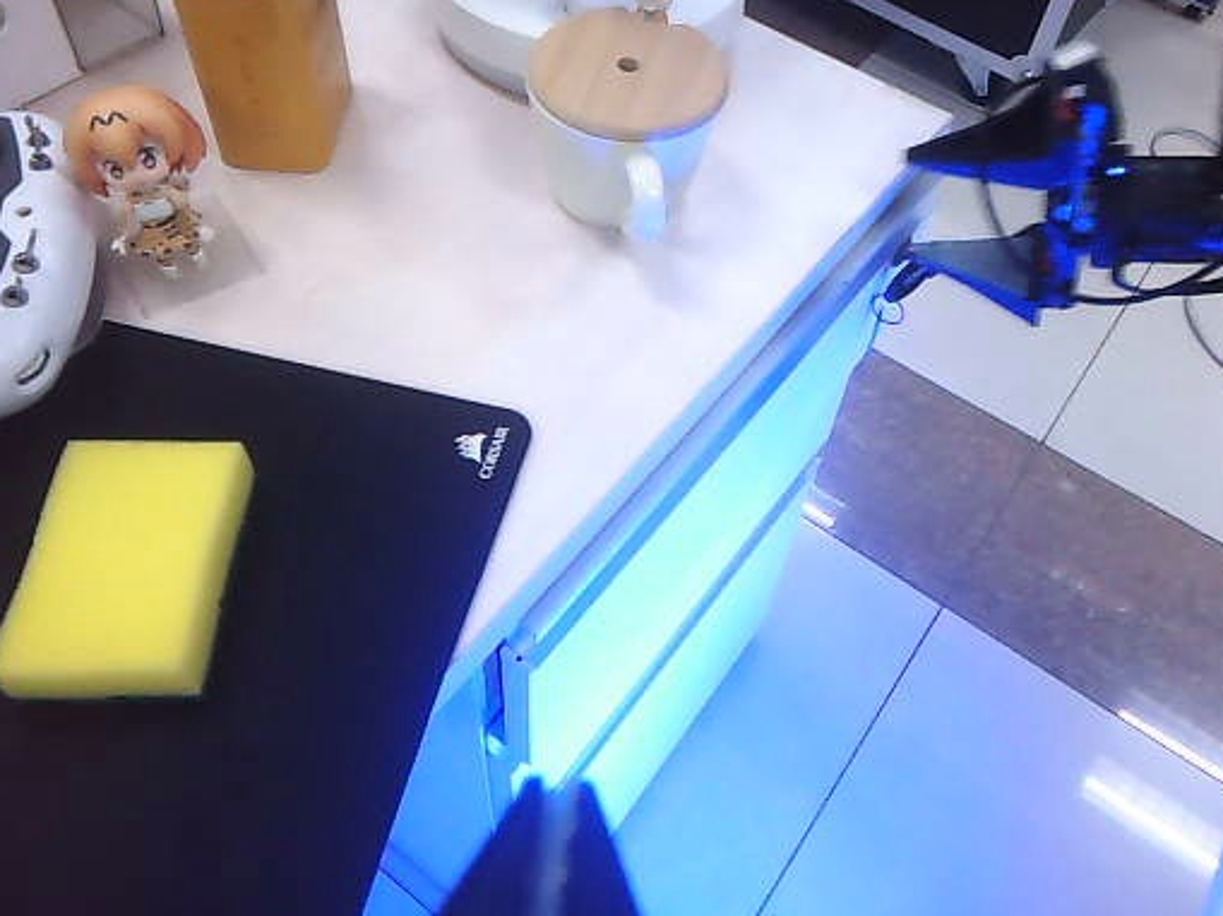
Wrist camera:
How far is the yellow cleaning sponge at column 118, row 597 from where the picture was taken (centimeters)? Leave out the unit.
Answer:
40.4
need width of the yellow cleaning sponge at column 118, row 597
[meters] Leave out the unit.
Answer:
0.071
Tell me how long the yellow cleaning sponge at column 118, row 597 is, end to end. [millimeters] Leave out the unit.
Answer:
100
